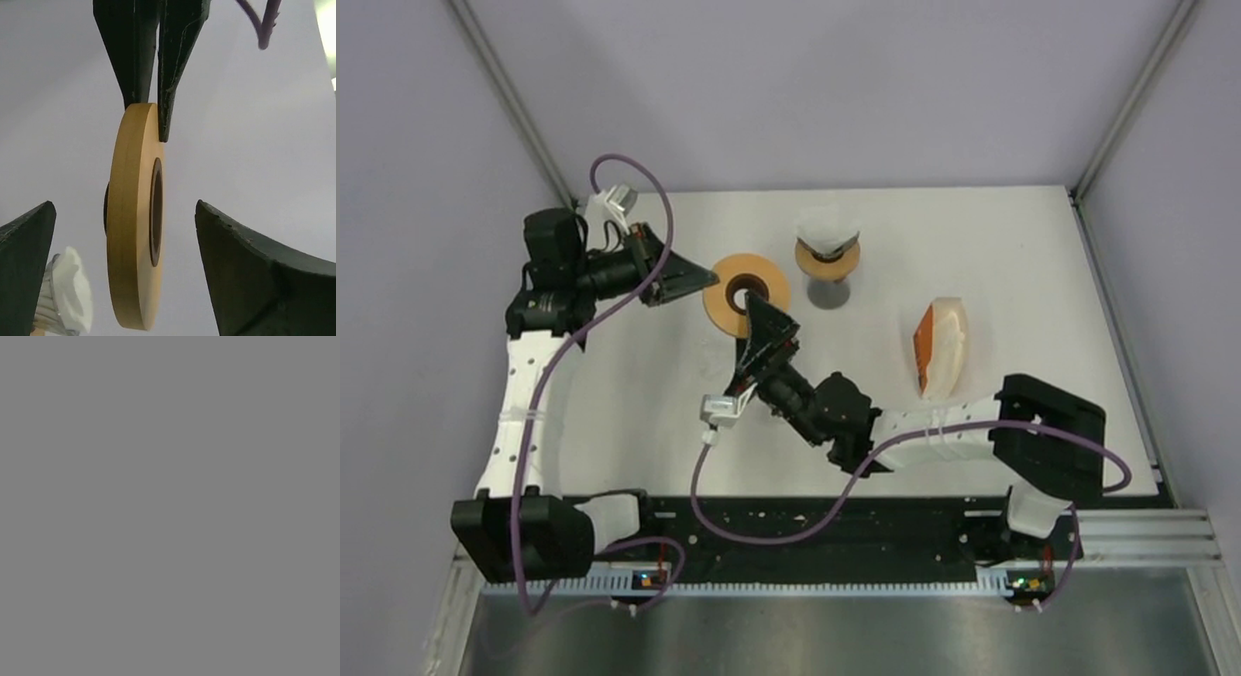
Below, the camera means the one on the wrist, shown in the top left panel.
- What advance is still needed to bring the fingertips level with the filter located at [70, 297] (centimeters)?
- 1.5 cm
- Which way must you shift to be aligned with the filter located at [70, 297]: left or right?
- left
